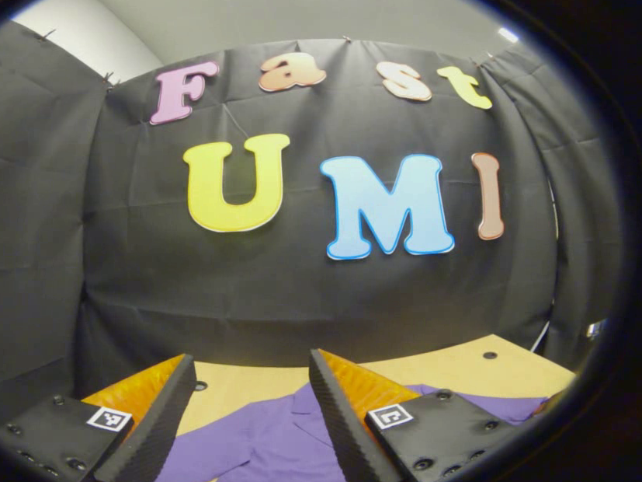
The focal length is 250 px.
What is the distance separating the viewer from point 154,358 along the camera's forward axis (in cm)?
64.6

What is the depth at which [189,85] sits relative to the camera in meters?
0.769

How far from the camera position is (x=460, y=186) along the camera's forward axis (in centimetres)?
73.9

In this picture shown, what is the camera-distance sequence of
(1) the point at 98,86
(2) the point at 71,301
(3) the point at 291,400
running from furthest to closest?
1. (1) the point at 98,86
2. (2) the point at 71,301
3. (3) the point at 291,400

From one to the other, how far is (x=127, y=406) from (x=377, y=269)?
69.7cm

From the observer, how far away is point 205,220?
0.693 meters

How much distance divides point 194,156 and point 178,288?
1.662ft

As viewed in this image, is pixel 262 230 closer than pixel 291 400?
No

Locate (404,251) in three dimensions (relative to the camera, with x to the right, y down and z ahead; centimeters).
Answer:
(25.2, 3.4, 71.7)

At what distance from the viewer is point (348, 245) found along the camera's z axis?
2.319 ft

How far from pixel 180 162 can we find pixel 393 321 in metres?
0.919

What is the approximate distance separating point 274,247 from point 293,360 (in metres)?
0.400

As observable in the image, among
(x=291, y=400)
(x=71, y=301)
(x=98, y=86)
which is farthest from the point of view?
(x=98, y=86)

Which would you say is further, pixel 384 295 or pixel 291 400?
pixel 384 295

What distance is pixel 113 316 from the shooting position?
643 millimetres

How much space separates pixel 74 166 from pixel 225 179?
0.742m

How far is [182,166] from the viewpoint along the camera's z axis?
0.715 m

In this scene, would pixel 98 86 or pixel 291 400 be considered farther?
pixel 98 86

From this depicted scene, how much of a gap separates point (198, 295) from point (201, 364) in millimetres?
264

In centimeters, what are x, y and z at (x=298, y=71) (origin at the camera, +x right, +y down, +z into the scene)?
(-2.9, -76.5, 78.4)

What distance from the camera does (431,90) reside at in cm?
77.3

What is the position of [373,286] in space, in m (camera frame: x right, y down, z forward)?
(0.157, 0.147, 0.708)

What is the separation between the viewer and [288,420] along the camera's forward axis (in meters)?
0.392
